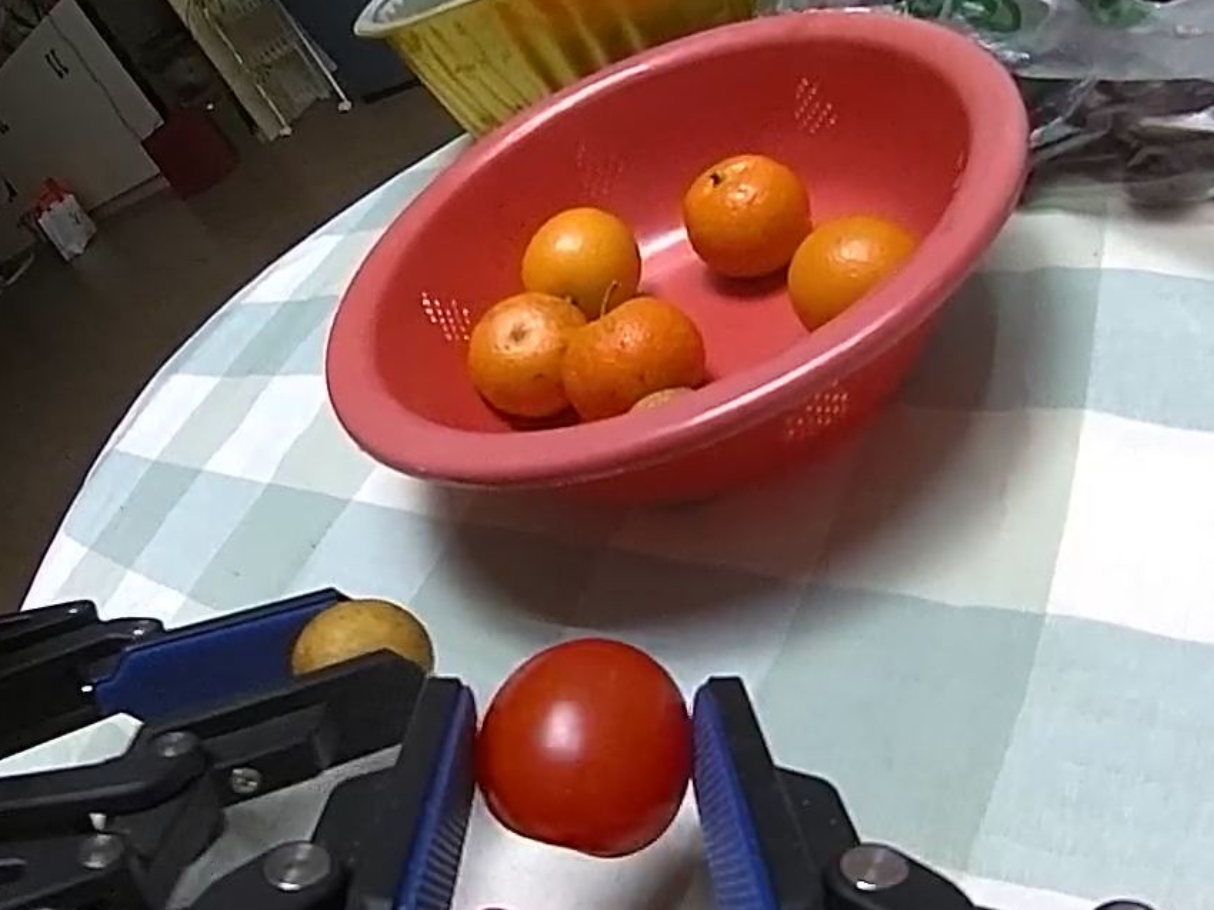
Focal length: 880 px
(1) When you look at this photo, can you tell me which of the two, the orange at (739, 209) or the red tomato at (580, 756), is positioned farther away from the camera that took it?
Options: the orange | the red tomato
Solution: the orange
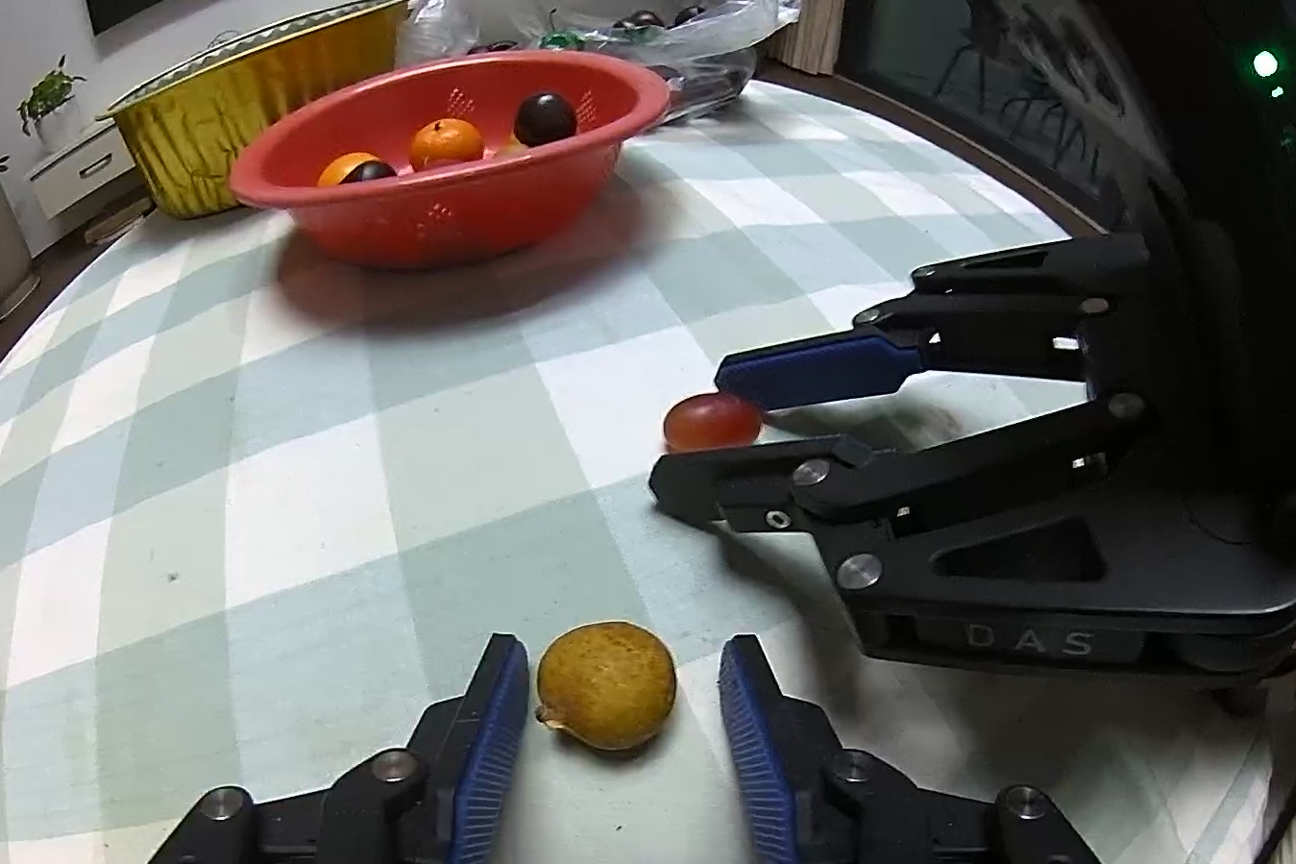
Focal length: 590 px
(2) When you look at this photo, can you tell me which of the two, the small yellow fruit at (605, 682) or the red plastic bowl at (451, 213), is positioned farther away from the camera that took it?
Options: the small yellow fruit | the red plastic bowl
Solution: the red plastic bowl
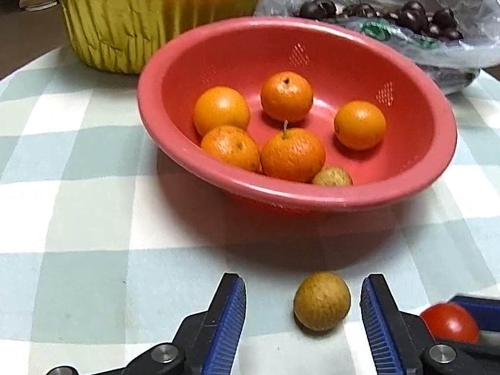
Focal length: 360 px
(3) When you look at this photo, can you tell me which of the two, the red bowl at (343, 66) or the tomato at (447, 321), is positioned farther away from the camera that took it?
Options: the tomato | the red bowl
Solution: the red bowl
